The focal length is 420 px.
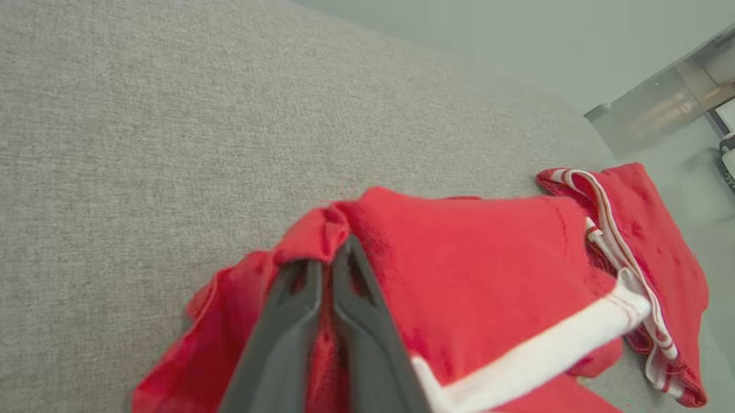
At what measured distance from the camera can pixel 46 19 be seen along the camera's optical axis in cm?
16.1

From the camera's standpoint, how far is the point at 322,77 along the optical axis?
25.9 centimetres

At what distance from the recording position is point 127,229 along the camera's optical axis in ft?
0.456

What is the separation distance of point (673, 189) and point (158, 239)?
10.210 ft

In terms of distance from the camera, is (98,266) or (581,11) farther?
(581,11)

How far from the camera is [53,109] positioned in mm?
143

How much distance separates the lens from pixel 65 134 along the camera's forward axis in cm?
14.1

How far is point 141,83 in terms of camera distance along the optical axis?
0.173 metres

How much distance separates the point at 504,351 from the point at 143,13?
8.60 inches

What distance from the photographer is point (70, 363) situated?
0.362 feet

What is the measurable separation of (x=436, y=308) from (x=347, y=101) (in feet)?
0.617

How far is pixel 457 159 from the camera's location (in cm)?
30.2

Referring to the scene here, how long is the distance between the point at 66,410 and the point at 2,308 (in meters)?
0.035

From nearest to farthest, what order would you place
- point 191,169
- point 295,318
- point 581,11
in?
point 295,318, point 191,169, point 581,11

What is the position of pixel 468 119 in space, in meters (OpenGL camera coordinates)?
(0.080, 0.070, -0.349)

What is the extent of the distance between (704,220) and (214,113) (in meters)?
3.226

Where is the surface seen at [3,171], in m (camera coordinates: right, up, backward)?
(-0.122, 0.012, -0.123)

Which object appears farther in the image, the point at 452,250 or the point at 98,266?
the point at 98,266

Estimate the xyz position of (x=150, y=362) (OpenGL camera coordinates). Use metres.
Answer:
(-0.070, -0.051, -0.124)

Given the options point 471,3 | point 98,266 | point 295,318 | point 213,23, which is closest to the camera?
point 295,318

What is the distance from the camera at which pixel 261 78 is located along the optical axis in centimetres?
22.2

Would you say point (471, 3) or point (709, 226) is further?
point (709, 226)

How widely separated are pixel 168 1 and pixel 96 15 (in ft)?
0.152
